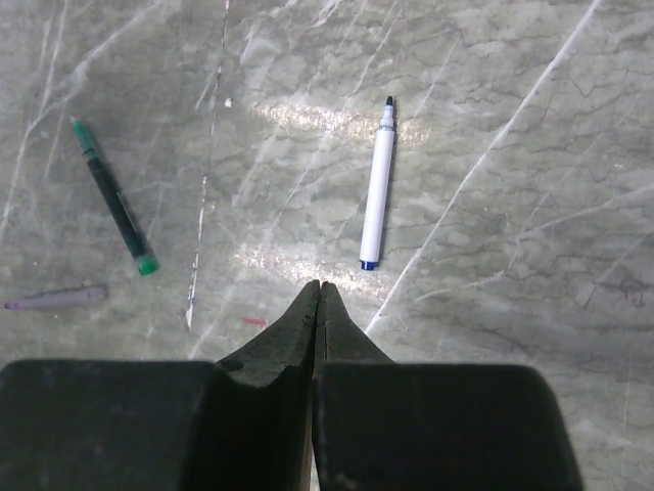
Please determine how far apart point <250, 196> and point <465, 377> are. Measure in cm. 22 centimeters
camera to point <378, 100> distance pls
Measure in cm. 20 centimeters
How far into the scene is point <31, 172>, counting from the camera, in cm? 30 centimeters
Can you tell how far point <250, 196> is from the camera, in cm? 24 centimeters
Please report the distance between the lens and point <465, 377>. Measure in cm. 3 centimeters
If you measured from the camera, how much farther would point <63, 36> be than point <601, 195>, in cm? 10 centimeters
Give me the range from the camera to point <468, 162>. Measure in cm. 19 centimeters
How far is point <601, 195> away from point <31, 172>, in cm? 37 centimeters
